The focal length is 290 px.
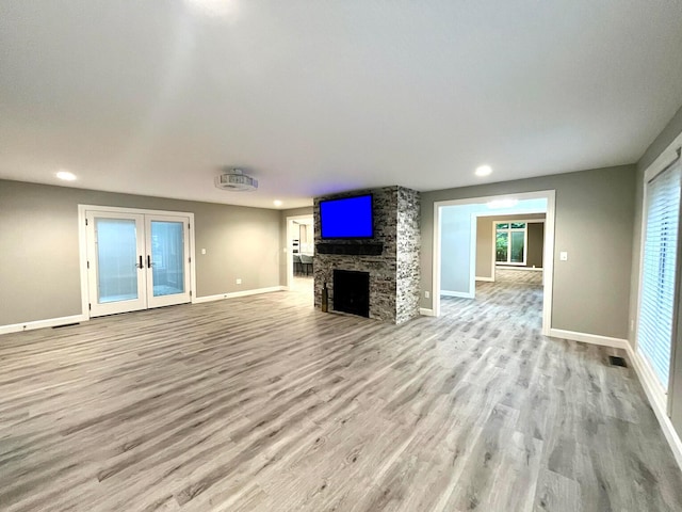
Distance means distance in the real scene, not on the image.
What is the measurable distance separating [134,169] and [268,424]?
3.77 m

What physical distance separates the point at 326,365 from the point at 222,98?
9.47ft

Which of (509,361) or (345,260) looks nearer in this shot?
(509,361)

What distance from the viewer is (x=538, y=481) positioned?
180 centimetres

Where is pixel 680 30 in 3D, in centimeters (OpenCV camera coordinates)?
(162, -108, 141)

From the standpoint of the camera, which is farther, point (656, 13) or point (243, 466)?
point (243, 466)

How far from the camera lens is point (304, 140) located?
9.55 feet

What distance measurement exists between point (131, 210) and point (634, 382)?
8242 mm

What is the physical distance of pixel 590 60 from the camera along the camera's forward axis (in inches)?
64.6

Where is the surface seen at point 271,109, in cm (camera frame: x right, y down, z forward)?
(-54, -112, 225)

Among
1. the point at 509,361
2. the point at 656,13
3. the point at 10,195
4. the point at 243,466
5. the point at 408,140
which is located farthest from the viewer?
the point at 10,195

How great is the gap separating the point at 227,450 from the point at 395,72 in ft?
9.01

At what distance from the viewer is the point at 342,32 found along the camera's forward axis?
56.7 inches

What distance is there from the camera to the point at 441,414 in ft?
8.26

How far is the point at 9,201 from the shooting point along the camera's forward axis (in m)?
4.73

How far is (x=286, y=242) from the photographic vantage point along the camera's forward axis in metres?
8.74

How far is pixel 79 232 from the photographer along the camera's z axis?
5.44 m

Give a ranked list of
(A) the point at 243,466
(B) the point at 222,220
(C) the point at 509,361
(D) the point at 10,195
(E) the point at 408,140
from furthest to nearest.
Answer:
(B) the point at 222,220, (D) the point at 10,195, (C) the point at 509,361, (E) the point at 408,140, (A) the point at 243,466

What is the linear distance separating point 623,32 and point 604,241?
3.62m

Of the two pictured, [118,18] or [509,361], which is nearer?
[118,18]

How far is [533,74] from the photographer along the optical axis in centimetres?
178

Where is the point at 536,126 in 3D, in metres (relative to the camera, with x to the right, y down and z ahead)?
(1.72, -1.14, 2.58)

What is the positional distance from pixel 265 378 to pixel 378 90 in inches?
115
